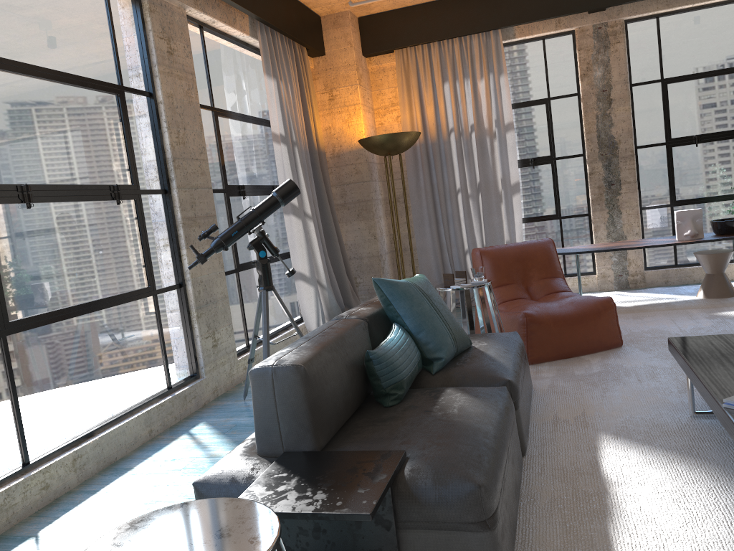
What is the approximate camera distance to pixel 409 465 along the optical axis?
6.28 ft

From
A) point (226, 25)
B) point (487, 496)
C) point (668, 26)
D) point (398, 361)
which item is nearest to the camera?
point (487, 496)

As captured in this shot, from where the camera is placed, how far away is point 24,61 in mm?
3126

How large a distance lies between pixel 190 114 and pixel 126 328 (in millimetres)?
1609

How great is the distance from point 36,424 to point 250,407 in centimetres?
135

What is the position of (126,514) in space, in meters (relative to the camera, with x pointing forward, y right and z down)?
(2.72, -1.03, 1.02)

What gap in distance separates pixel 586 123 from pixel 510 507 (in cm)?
530

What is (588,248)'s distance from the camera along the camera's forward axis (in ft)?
19.4

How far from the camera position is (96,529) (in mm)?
2610

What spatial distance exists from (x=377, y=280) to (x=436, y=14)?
15.0ft

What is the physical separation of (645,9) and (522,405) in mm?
4985

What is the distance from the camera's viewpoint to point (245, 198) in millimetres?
5242

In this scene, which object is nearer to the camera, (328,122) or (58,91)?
(58,91)

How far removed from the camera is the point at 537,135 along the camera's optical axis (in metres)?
6.74

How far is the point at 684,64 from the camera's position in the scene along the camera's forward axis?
6.28 m

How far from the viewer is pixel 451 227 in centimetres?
689

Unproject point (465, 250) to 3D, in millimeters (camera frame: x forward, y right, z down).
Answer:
(6847, 1062, -266)

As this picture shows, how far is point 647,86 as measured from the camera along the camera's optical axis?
21.0ft

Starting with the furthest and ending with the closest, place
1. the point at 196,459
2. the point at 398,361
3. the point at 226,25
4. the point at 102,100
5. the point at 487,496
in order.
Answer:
1. the point at 226,25
2. the point at 102,100
3. the point at 196,459
4. the point at 398,361
5. the point at 487,496

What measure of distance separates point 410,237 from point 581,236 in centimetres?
191

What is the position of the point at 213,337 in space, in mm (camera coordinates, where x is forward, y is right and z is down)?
(4430, -1071, 432)

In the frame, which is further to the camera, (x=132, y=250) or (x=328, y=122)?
(x=328, y=122)

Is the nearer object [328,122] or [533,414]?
[533,414]
